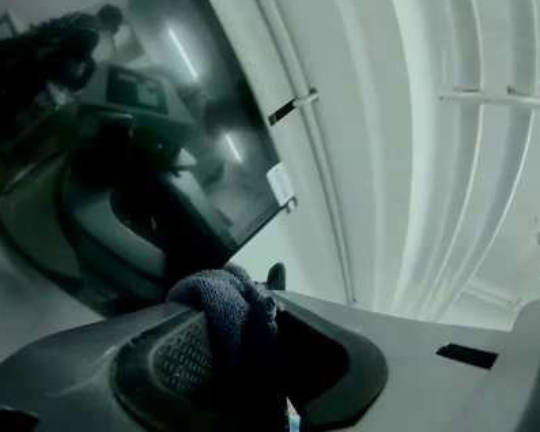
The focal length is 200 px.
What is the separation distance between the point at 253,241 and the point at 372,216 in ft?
1.933

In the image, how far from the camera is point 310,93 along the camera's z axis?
26.24 inches

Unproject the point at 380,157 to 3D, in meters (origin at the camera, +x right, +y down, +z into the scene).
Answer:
(0.454, -0.227, 0.783)

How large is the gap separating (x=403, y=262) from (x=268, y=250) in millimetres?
1085

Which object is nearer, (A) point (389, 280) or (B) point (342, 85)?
(B) point (342, 85)

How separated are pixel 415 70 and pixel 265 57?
0.563 meters

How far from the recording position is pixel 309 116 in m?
0.711

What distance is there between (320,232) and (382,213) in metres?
0.334

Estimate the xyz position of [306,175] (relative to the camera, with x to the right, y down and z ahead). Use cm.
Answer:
(15.3, -16.5, 83.3)

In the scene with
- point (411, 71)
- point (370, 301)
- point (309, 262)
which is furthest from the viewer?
point (370, 301)

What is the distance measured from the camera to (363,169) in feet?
2.614

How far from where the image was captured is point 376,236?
3.388 ft

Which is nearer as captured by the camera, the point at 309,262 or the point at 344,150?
the point at 344,150

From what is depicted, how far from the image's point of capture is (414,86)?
614 millimetres

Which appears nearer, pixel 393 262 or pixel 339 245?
pixel 339 245

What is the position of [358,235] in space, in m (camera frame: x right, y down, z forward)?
(0.488, 0.110, 1.121)

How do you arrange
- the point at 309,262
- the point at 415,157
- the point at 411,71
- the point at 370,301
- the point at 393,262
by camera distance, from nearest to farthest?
the point at 411,71
the point at 415,157
the point at 309,262
the point at 393,262
the point at 370,301

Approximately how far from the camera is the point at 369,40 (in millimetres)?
556

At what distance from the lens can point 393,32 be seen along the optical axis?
49.7 cm

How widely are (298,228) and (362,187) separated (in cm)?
32.9

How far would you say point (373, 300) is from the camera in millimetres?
1556

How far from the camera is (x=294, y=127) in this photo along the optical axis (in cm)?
70.9

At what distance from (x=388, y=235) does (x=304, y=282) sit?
24.46 inches
